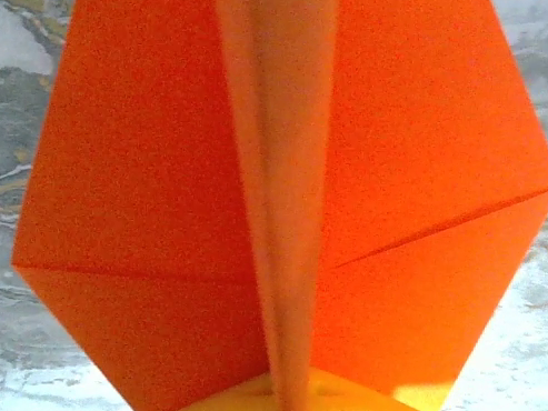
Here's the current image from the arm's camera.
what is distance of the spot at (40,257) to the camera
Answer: Roughly 73 mm
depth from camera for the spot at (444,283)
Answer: Roughly 81 mm
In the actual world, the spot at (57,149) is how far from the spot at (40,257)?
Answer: Roughly 18 mm
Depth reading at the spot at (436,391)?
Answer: Roughly 91 mm
